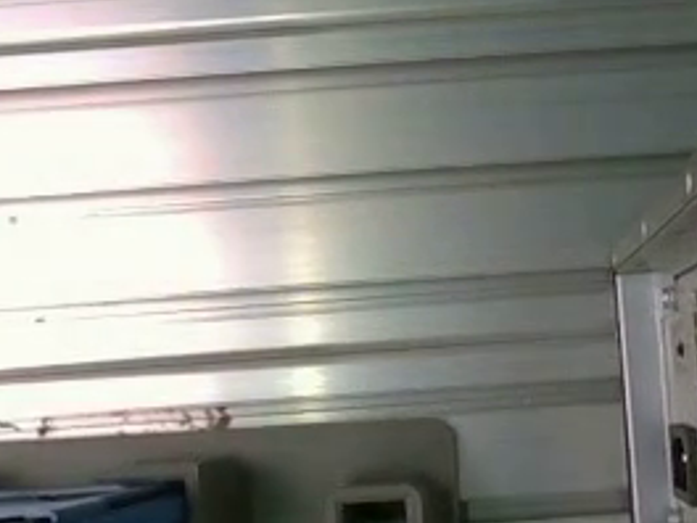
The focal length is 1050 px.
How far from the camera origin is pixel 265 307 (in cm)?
38.4

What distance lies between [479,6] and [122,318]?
171mm

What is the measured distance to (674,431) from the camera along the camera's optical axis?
32.2cm

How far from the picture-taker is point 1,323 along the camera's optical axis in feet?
1.30

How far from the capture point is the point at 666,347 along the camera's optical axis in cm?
34.4

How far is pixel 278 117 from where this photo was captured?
1.281 feet

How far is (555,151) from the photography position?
0.38m

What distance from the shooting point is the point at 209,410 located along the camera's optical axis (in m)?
0.38

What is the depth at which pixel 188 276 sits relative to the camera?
1.275ft

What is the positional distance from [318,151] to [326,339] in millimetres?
68

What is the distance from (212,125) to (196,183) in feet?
0.07

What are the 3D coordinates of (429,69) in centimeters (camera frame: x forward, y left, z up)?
(38.5, -3.0, 6.9)

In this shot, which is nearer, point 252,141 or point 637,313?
point 637,313

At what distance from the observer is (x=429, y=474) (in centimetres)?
36.4

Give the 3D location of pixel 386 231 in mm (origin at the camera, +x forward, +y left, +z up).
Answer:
(380, -14, 11)

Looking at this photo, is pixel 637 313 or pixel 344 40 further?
pixel 344 40

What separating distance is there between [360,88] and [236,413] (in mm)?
125

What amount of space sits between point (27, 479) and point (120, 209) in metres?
0.10

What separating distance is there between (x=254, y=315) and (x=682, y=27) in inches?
7.36

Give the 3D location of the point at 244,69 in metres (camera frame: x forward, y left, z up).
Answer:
(0.394, 0.036, 0.069)
